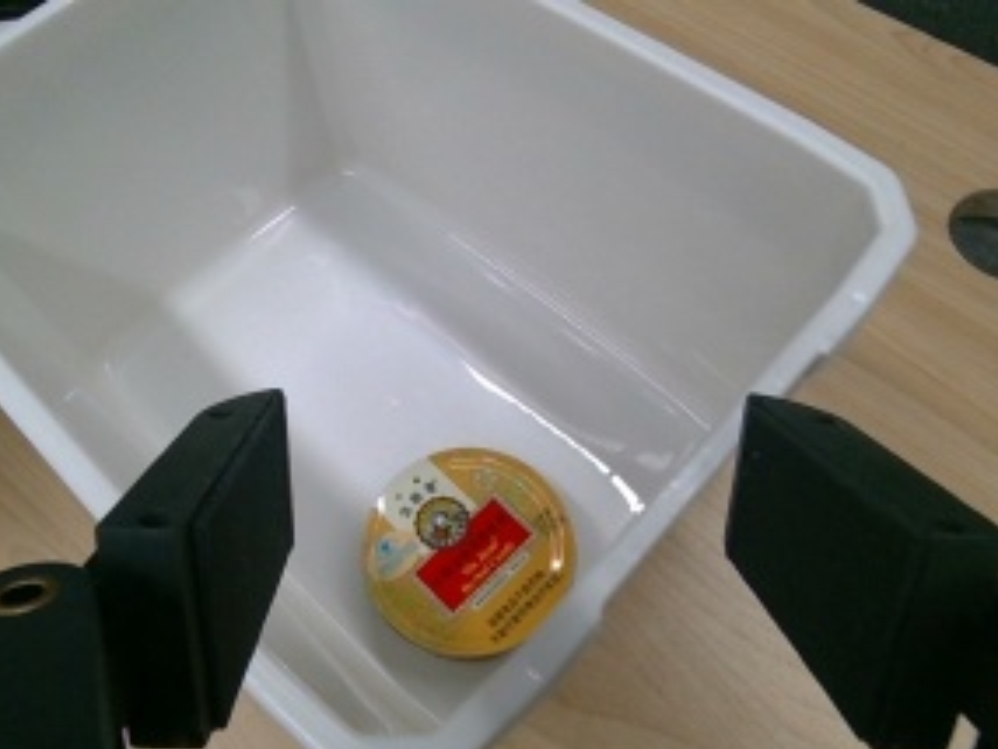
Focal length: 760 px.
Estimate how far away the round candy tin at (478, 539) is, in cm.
24.6
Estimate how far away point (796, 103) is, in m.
0.352
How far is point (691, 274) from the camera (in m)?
0.244
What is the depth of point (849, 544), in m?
0.074
